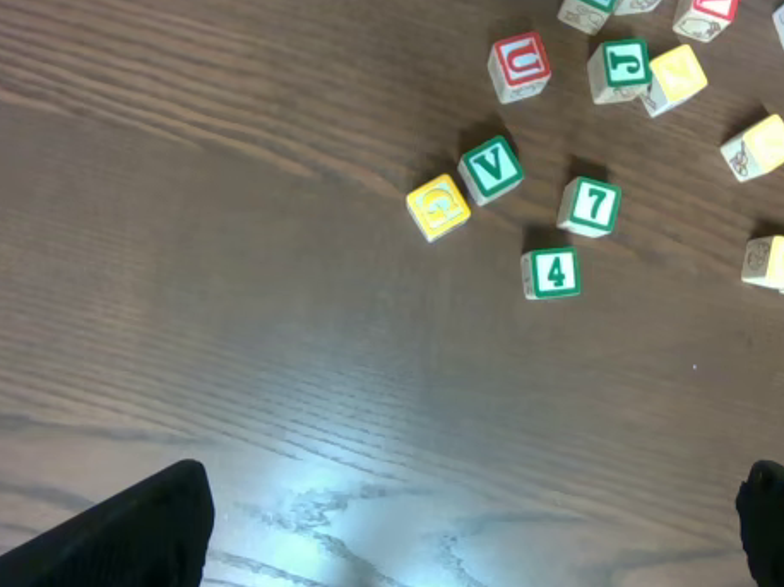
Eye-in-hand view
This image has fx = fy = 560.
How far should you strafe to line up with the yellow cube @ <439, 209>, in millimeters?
left: 20
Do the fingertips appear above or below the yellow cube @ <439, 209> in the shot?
below
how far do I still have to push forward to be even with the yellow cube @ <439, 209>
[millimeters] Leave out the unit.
259
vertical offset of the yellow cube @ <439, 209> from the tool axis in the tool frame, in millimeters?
down: 30
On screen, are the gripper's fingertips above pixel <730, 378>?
no
